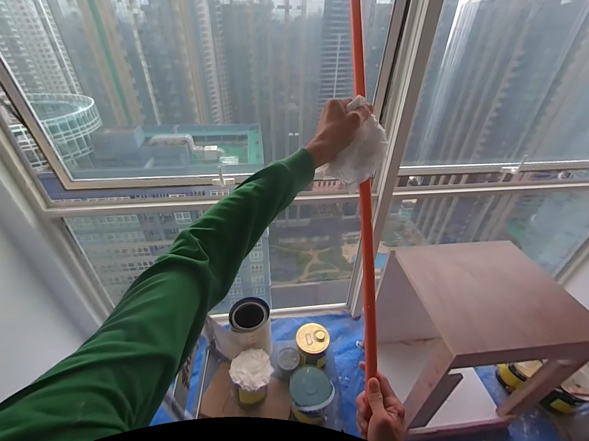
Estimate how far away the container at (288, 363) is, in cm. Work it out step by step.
Edge pixels: (287, 346), (287, 379)
Real size ≈ 16.4 cm
Size in the image = 379 - 346 = 33 px
Focal length ≈ 280 px
Depth = focal length * real size / size in the image = 280 * 16.4 / 33 = 139.2 cm
